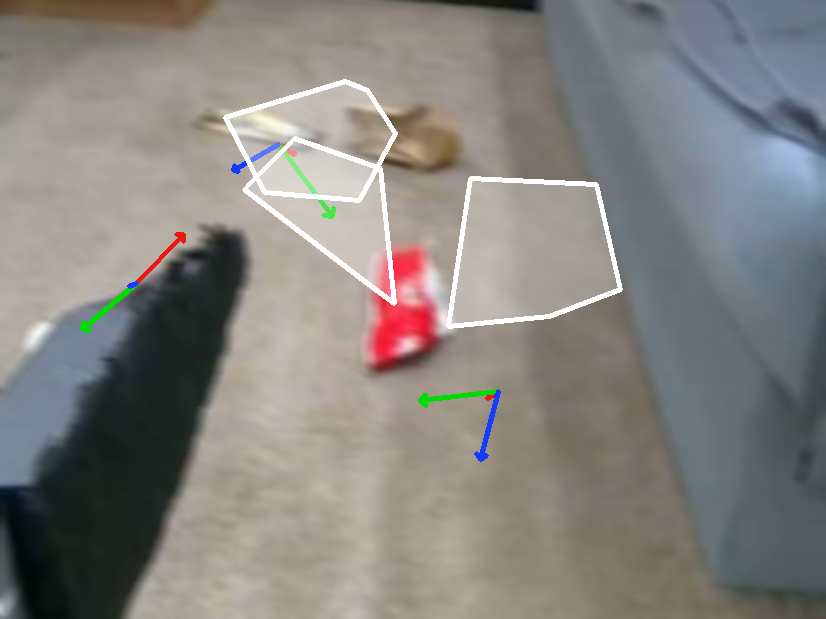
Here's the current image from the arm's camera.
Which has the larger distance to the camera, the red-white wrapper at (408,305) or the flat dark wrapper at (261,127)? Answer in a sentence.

The farther one is the flat dark wrapper.

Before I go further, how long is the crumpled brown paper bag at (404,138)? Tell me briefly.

About 6.9 inches.

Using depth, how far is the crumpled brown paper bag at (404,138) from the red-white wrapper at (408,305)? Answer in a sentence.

My estimate is 14.7 inches.

